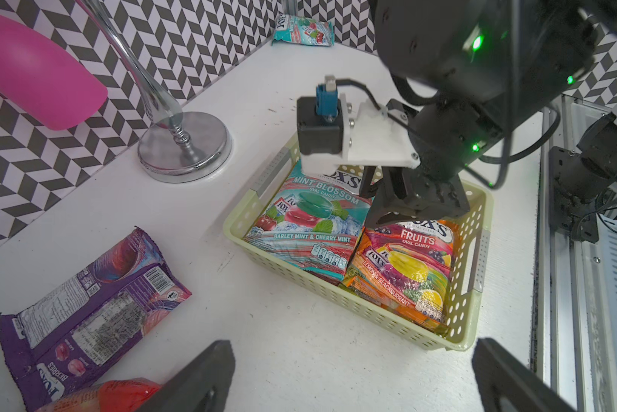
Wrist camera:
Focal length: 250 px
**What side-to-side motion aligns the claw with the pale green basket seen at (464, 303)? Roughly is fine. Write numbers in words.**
right by five inches

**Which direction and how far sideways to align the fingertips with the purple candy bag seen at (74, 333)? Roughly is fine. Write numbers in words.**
left by twelve inches

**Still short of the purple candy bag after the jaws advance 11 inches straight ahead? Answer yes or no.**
no

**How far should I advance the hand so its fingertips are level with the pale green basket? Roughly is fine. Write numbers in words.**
five inches

